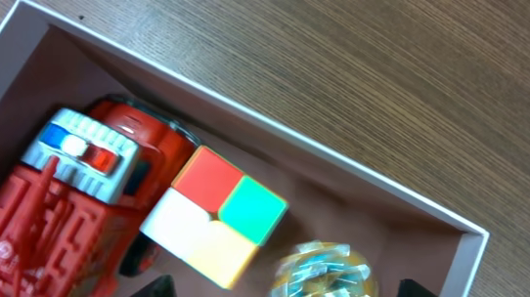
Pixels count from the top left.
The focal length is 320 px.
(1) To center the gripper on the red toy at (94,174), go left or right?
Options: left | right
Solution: left
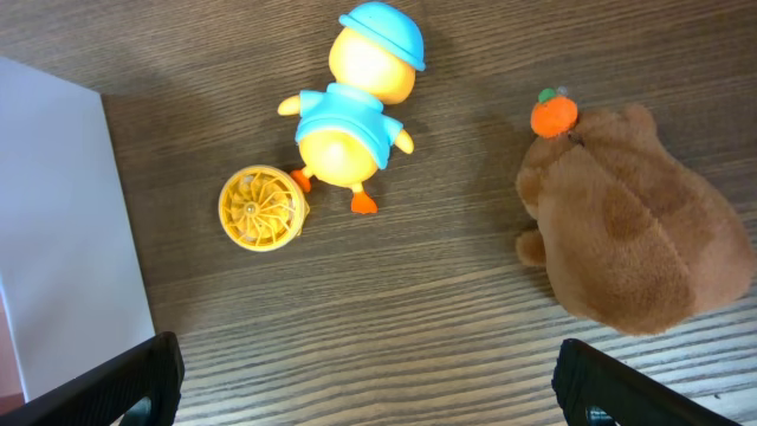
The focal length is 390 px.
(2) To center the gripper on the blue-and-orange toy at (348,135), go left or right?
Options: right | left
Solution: left
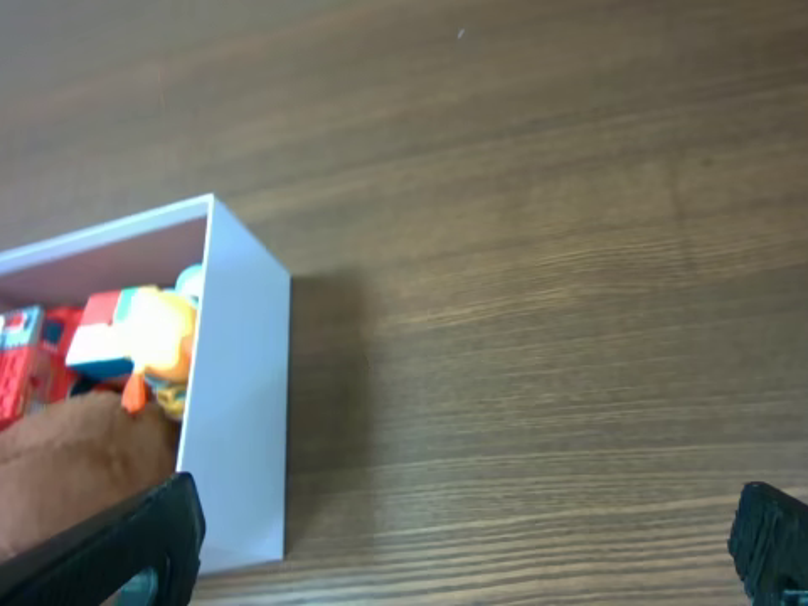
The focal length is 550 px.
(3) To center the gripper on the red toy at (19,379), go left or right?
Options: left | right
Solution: left
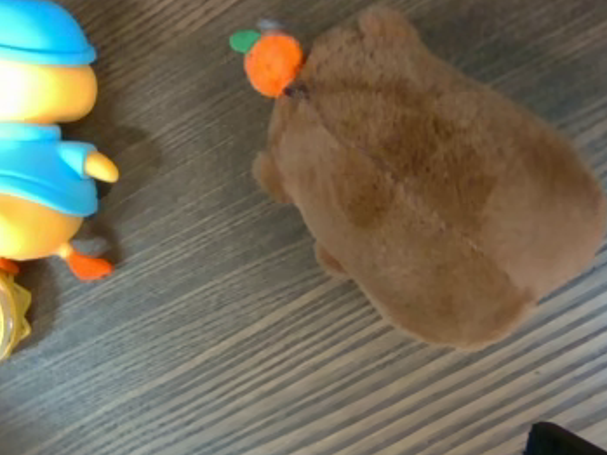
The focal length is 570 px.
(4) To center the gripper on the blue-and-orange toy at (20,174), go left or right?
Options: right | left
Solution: left
